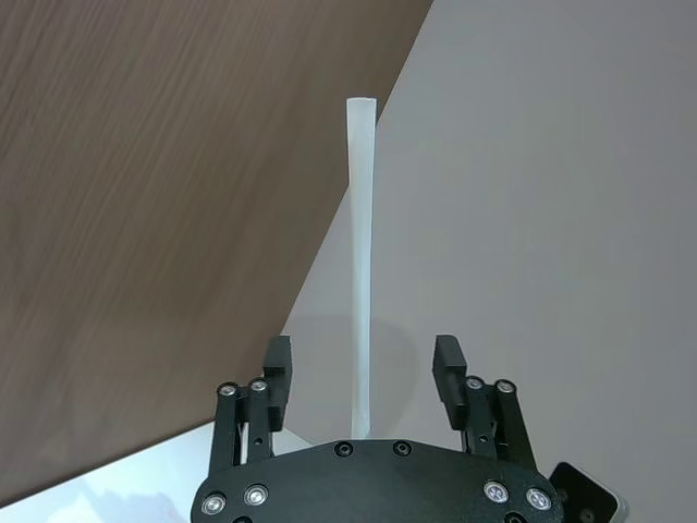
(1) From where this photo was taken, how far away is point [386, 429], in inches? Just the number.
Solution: 25.3
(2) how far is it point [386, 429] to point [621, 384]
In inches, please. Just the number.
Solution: 12.6
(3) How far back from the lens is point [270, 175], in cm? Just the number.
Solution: 50.8
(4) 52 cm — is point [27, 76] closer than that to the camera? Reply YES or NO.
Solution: YES.
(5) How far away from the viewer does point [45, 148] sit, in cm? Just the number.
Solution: 26.6
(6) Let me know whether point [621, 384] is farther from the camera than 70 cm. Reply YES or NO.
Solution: NO.
